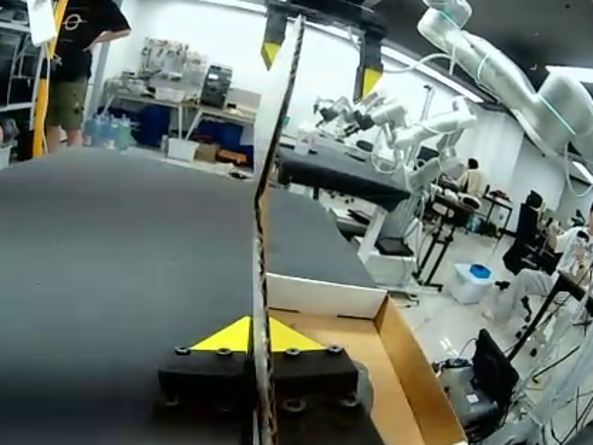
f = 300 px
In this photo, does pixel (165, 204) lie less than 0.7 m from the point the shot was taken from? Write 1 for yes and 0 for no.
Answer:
1
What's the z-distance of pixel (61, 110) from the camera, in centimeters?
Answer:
Roughly 161.2 cm
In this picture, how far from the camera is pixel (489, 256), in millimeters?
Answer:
Roughly 4021 mm
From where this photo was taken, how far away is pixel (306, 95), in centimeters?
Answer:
Roughly 456.6 cm
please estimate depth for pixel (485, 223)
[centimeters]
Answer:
Roughly 535.7 cm
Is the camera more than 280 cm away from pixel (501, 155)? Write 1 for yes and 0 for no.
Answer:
1
